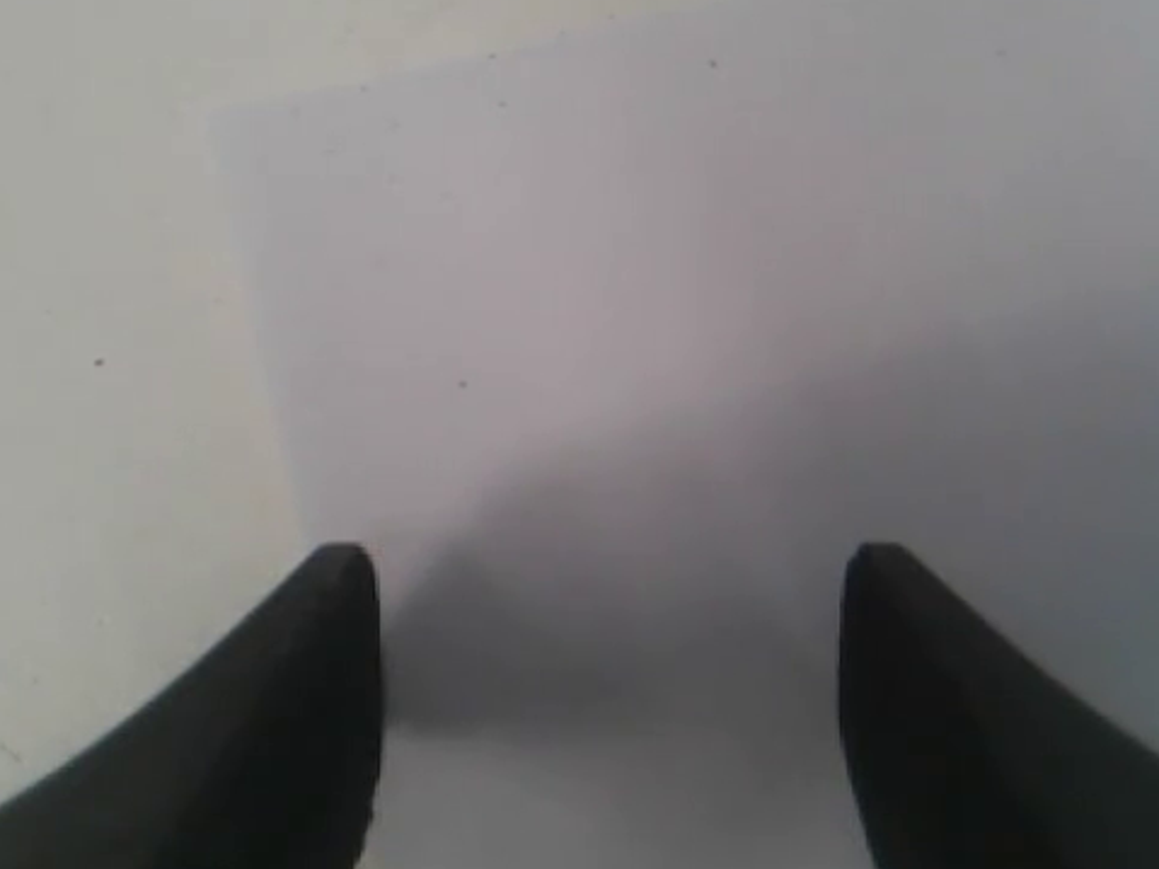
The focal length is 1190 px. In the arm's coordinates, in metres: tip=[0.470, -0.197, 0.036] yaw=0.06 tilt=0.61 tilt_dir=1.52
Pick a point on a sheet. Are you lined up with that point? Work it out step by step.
Sheet: pixel (792, 272)
Spot straight below the gripper: (602, 630)
Gap right in the picture ≈ 0.021 m
Gap up in the picture ≈ 0.040 m
Picture right, in the arm's axes = (cos(yaw), sin(yaw)) = (cos(0.06), sin(0.06)) = (0.998, 0.060)
Picture up, in the arm's axes = (-sin(yaw), cos(yaw)) = (-0.060, 0.998)
Move = gap right · picture right + gap up · picture up = 0.021 · (0.998, 0.060) + 0.040 · (-0.060, 0.998) = (0.019, 0.041) m
Goal = tip + move = (0.470, -0.197) + (0.019, 0.041) = (0.489, -0.156) m
Length of the move = √(0.019² + 0.041²) = 0.045 m
Lined up (within 0.02 m)? 0.045 ≥ 0.02, so no
